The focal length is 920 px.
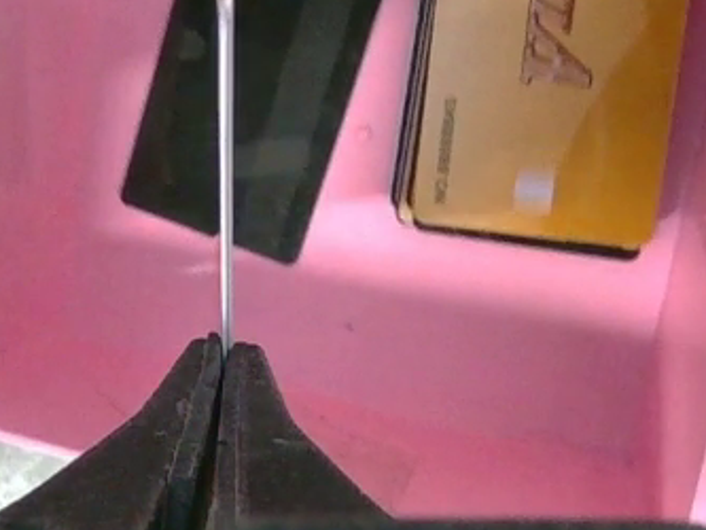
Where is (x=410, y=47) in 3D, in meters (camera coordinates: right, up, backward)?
(0.014, 0.054, -0.231)

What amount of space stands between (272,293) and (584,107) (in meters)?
0.092

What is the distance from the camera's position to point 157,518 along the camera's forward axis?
0.078m

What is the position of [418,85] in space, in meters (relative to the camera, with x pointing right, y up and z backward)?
(0.015, 0.044, -0.227)

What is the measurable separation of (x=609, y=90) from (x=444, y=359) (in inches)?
3.07

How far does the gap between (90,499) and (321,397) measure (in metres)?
0.169

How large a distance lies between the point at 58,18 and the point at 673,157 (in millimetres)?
154

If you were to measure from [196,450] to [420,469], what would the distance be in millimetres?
125

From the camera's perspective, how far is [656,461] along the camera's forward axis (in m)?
0.206

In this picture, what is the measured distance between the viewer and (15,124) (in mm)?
217

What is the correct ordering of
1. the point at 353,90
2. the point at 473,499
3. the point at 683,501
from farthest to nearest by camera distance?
the point at 353,90 > the point at 473,499 > the point at 683,501

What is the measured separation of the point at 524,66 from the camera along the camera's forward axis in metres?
0.215

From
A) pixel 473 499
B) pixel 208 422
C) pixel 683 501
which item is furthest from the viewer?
pixel 473 499

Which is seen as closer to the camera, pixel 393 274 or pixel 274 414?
pixel 274 414

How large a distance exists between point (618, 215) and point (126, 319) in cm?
13.4

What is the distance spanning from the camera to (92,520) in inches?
2.99

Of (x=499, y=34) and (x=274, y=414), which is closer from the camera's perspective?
(x=274, y=414)

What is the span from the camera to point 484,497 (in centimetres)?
20.6

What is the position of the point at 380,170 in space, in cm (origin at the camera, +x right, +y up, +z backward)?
(0.6, 2.4, -23.7)

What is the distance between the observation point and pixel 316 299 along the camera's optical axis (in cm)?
24.6

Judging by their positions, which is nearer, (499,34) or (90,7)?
(499,34)

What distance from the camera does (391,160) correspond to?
23.7cm

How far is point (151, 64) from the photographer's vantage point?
0.804ft
